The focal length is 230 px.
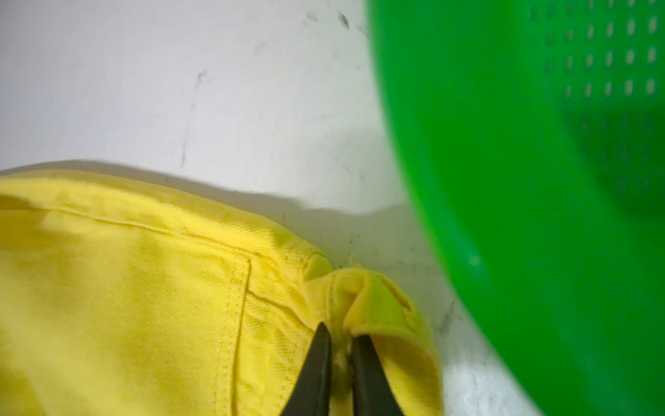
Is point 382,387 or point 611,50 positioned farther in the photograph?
point 611,50

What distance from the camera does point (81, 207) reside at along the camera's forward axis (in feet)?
0.473

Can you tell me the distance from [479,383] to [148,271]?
176mm

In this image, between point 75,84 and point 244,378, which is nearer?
point 244,378

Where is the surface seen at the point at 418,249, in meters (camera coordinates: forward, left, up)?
(0.112, -0.038, -0.021)

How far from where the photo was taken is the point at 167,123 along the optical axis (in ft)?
0.497

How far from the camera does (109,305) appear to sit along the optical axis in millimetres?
132

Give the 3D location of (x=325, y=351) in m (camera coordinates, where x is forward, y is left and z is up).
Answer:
(0.075, 0.005, -0.045)

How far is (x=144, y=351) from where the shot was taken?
0.414ft

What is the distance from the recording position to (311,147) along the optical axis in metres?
0.128

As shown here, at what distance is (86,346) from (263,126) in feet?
0.512

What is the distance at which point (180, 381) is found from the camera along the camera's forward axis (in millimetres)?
122

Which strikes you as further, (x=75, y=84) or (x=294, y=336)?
(x=75, y=84)

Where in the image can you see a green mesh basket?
(522, 180)

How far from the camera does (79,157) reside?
0.548 feet

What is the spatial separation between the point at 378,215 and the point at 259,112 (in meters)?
0.090

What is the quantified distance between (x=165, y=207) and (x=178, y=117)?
0.059 meters

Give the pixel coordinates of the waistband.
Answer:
(363, 299)

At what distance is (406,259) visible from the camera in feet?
0.370
